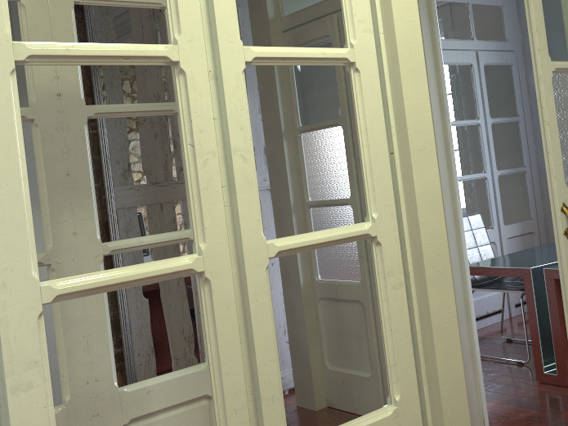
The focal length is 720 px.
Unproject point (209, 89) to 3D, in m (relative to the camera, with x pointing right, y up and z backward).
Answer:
(-0.16, 0.27, -1.55)

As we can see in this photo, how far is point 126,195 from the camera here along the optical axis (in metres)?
3.98

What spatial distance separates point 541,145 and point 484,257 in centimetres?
159

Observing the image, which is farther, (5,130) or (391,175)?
(391,175)

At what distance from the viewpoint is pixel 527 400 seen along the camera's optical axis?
395 centimetres

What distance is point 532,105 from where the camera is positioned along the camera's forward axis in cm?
619

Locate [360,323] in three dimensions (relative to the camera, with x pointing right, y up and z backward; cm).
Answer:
(41, -59, -395)

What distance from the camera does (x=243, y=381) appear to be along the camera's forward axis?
5.09ft

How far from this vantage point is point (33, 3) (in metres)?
2.16

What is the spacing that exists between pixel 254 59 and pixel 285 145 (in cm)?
253

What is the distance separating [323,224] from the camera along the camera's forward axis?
409 cm

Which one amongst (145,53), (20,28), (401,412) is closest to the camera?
(145,53)

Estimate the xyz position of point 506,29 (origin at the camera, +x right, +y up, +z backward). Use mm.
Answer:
(1889, 1555, -6068)

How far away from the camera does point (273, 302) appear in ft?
15.0

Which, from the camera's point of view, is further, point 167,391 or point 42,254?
point 167,391

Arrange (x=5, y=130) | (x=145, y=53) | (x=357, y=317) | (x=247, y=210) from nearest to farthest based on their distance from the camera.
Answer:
(x=5, y=130) → (x=145, y=53) → (x=247, y=210) → (x=357, y=317)

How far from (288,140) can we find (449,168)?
114 cm

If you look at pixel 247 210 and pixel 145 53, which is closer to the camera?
pixel 145 53

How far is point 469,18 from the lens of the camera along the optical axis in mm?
5783

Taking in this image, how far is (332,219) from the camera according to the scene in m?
4.02

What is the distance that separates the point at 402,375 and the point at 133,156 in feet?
18.6

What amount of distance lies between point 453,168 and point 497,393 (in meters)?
1.51

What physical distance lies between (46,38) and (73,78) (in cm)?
14
